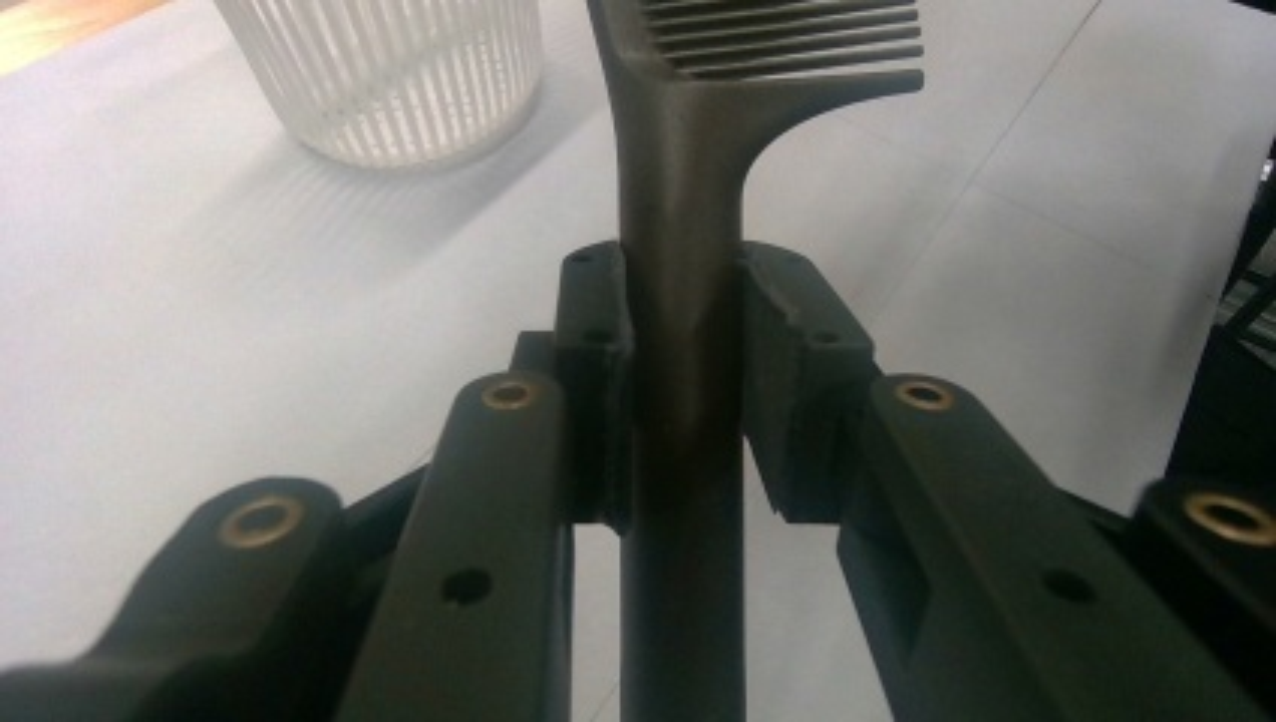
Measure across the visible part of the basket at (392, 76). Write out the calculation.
Actual size ≈ 11.3 cm
Edges: (263, 84), (537, 84)
Size in pixels = 537 − 263 = 274 px
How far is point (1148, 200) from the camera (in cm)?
29.8
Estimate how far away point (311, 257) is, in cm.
25.8
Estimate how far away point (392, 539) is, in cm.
7.4
